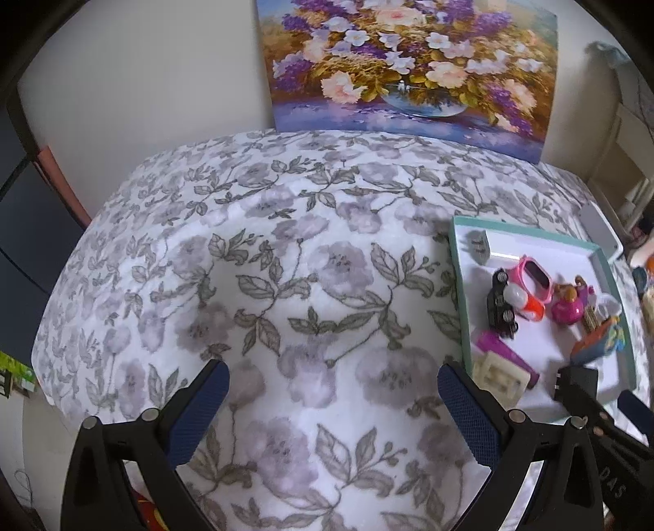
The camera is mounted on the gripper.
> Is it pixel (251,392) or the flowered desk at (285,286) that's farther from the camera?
The flowered desk at (285,286)
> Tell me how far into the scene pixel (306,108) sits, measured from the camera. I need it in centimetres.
41.4 centimetres
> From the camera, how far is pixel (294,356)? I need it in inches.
8.8 inches
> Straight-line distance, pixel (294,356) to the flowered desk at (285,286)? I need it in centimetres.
7.8 centimetres
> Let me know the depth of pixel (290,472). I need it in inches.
6.6 inches
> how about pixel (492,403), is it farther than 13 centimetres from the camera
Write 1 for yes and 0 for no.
0
